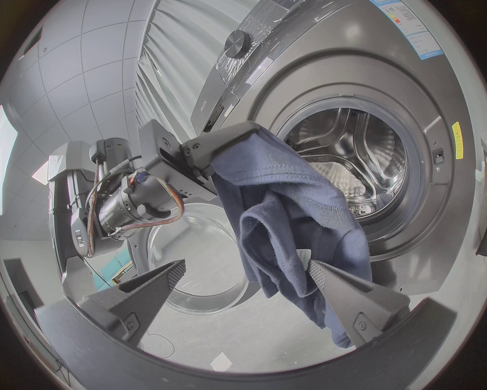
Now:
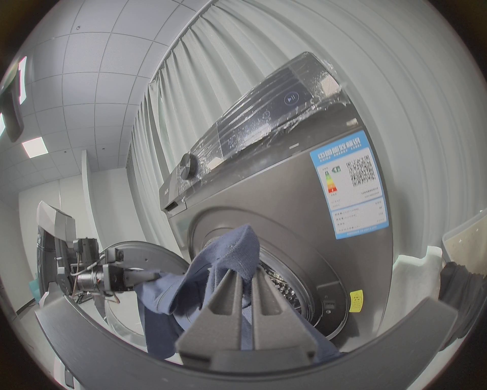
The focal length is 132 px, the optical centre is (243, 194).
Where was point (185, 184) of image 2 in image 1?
[236, 65]
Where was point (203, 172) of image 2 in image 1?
[262, 35]
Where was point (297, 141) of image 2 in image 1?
out of view
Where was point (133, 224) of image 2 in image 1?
hidden
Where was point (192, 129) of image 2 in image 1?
[201, 78]
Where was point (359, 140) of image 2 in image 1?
out of view
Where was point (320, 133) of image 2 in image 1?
out of view
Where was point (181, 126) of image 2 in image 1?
[187, 81]
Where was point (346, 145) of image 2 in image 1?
out of view
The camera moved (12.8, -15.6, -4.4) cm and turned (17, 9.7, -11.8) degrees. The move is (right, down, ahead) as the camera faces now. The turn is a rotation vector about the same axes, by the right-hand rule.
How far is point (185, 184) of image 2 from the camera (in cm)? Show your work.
In image 1: (236, 65)
Lens distortion: too large to triangulate
Depth ≈ 29.4 cm
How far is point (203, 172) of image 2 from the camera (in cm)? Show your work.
In image 1: (262, 35)
Lens distortion: too large to triangulate
Depth ≈ 24.3 cm
